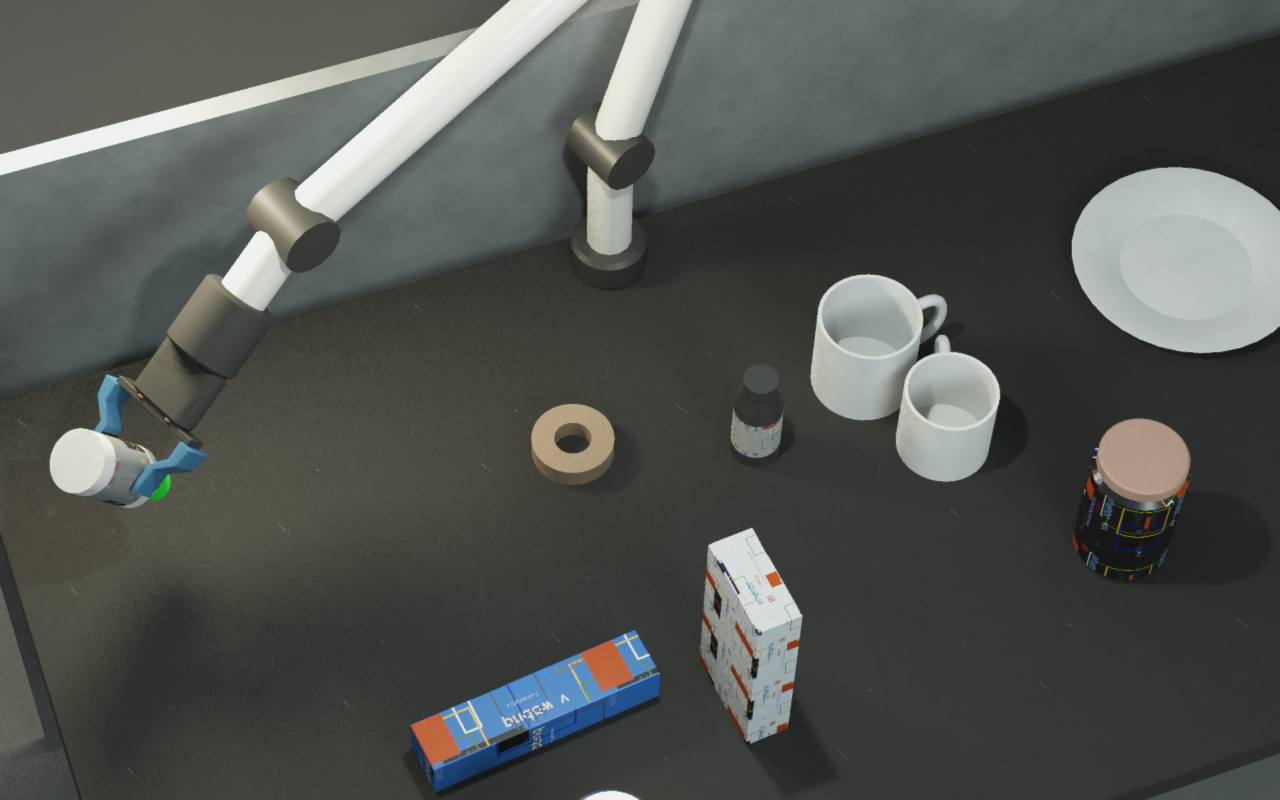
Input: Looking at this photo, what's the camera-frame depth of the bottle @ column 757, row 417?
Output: ~2.51 m.
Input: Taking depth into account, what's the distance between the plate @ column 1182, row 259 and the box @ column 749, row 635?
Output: ~0.65 m.
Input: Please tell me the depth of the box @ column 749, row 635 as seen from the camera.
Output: ~2.30 m.
